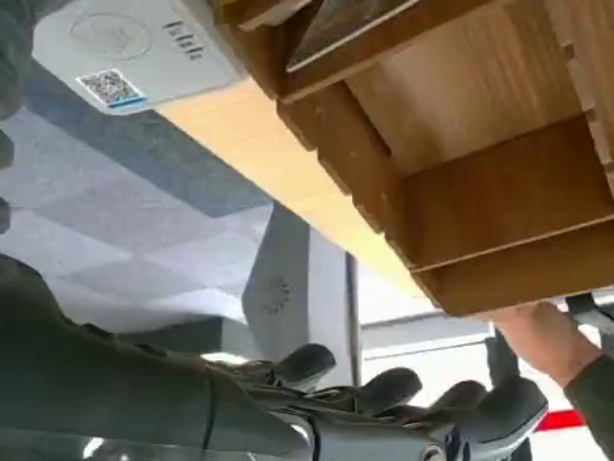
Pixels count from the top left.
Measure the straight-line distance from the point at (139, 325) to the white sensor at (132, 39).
3655 mm.
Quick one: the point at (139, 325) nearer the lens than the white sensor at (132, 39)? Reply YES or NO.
NO.
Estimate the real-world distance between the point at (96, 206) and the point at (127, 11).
2042 mm.
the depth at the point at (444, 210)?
262 mm.
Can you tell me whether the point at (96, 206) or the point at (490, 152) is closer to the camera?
The point at (490, 152).
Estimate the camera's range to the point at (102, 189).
2048 mm.
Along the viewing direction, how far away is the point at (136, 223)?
2300 mm.
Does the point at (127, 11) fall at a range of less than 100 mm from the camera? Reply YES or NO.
NO.
